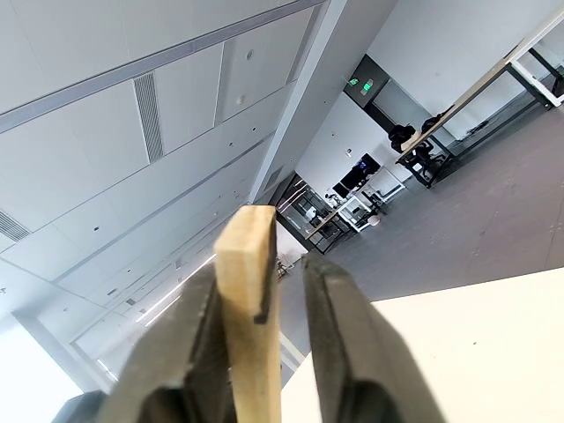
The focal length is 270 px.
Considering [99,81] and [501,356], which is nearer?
[501,356]

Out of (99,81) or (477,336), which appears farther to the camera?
(99,81)

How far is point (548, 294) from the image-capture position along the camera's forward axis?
1.131 ft

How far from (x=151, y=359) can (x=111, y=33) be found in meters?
2.09

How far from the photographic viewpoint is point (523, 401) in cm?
27.4

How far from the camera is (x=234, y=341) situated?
2.96 inches

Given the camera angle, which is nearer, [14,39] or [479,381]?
[479,381]

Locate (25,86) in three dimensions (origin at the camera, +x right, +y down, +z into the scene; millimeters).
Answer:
(-1363, -776, 1405)

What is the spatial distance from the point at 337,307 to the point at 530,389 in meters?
0.36

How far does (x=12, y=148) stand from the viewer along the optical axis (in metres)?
1.60

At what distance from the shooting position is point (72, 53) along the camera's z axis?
145.6cm

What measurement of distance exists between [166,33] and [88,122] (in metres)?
0.80

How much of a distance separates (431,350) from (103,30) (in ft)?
6.82

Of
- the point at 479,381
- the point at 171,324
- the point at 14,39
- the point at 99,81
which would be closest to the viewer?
the point at 171,324

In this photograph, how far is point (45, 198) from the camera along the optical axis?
2.02m

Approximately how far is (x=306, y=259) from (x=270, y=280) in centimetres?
1.8

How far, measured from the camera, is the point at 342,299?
0.07 meters

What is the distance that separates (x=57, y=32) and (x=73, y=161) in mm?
902

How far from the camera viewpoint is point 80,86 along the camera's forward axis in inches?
63.97

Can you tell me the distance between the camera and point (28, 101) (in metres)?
1.47

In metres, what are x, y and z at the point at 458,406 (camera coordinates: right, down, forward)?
(0.222, 0.217, 0.328)

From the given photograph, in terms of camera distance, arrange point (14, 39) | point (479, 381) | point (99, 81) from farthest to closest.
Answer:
point (99, 81) → point (14, 39) → point (479, 381)

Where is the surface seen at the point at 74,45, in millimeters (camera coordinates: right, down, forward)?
(-1111, -1010, 1433)
